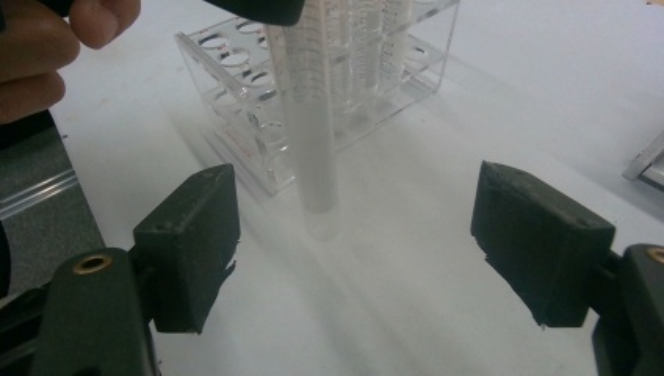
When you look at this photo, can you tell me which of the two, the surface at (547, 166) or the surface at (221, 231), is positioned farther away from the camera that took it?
surface at (547, 166)

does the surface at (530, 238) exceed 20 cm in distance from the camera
No.

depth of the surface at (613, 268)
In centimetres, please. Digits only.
7.0

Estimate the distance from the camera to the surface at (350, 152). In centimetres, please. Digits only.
22.8

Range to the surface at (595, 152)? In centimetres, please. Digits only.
21.6

